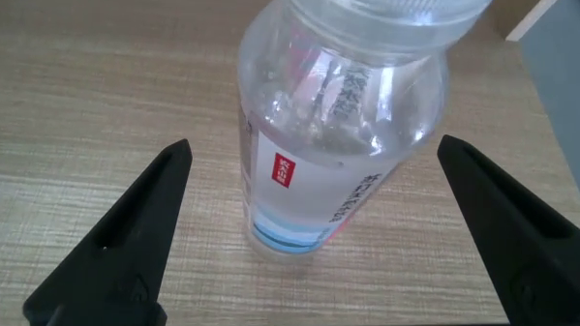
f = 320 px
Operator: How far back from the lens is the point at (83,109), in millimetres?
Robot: 236
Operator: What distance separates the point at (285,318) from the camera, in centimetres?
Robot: 19.1
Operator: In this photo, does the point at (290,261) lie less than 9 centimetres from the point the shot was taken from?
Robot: Nope.
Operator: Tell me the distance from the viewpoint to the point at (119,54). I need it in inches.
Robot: 10.4
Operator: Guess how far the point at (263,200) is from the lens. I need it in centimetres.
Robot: 11.1
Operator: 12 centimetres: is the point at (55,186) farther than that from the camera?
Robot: Yep.
